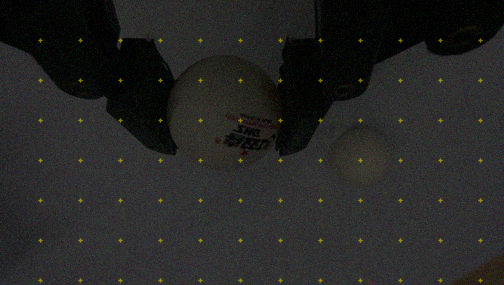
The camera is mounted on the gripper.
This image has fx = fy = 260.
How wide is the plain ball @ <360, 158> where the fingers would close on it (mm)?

around 38 millimeters

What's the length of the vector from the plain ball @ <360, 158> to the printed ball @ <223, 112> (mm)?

around 123 millimeters

